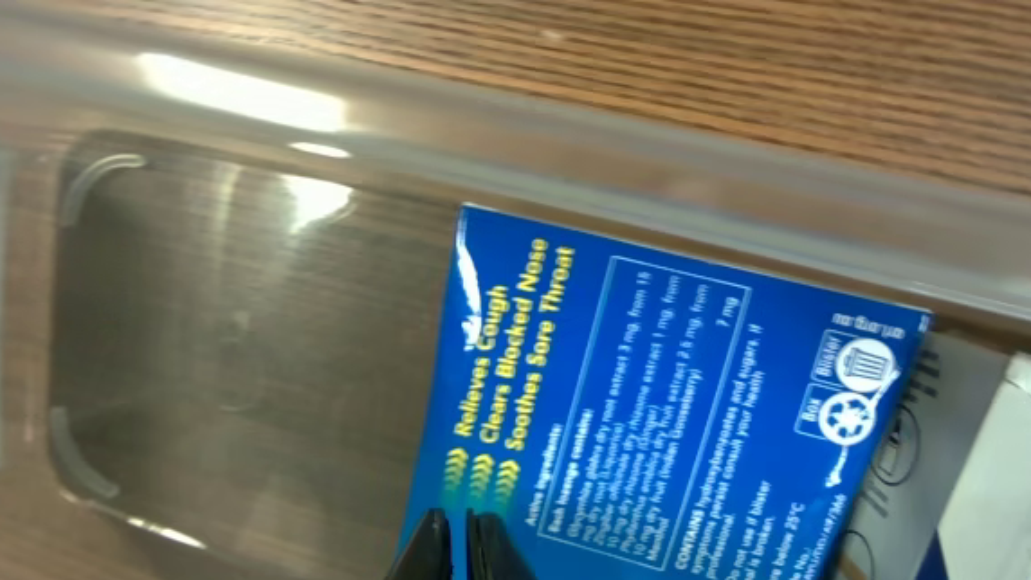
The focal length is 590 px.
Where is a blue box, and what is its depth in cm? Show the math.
Position in the image: (640, 361)
Opposite edges: (432, 403), (850, 500)
Apparent size = sqrt((850 - 432)**2 + (500 - 403)**2) = 429 px
Real size ~ 6.8 cm
Distance = focal length * real size / apparent size = 590 * 6.8 / 429 = 9.4 cm
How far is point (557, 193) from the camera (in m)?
0.133
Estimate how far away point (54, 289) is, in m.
0.162
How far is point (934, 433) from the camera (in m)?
0.092
